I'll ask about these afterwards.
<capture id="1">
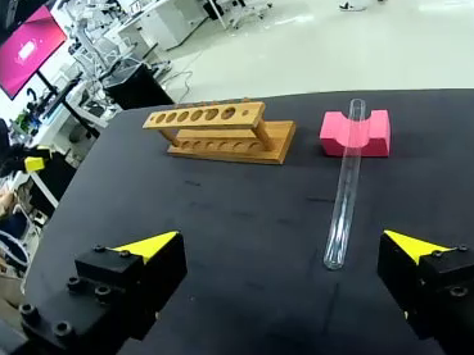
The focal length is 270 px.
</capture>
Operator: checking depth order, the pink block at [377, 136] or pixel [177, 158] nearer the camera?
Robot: The pink block at [377, 136].
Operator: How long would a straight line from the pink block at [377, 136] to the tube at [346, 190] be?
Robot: 7.0cm.
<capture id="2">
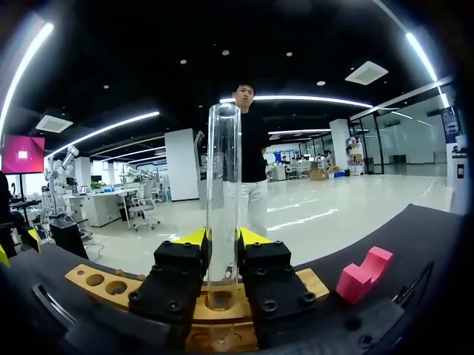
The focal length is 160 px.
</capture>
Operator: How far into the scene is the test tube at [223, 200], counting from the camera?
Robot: 9.0cm.
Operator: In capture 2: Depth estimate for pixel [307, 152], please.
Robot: 558.8cm.
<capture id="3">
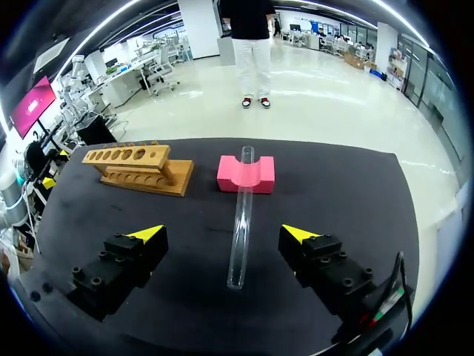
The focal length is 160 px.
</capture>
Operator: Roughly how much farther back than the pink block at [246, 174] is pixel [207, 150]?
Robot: 7.3cm.
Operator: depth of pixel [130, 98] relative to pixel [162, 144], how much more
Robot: 254.8cm.
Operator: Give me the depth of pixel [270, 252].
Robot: 17.8cm.
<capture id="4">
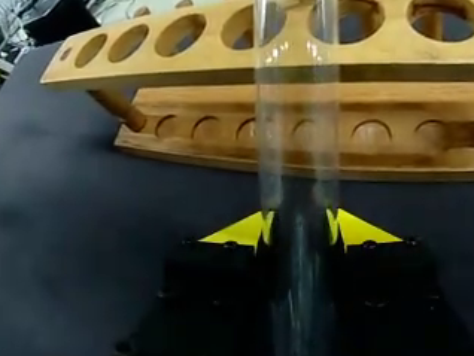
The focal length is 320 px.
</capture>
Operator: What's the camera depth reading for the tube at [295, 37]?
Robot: 7.4cm.
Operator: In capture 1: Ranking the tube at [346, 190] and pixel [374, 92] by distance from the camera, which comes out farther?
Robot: Pixel [374, 92].
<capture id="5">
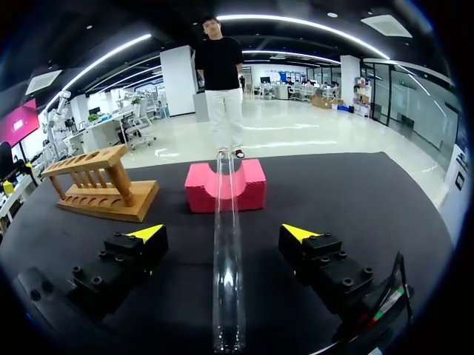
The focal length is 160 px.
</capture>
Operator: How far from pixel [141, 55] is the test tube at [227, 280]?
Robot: 573.4cm.
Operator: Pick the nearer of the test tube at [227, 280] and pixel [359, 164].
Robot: The test tube at [227, 280].
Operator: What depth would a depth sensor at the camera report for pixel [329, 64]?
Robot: 412.6cm.
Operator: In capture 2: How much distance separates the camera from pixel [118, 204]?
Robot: 311.2cm.
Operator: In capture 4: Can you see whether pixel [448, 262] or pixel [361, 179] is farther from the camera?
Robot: Pixel [361, 179].
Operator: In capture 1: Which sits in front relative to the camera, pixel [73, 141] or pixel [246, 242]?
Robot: Pixel [246, 242].
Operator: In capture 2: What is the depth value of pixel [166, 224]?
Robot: 279.0cm.
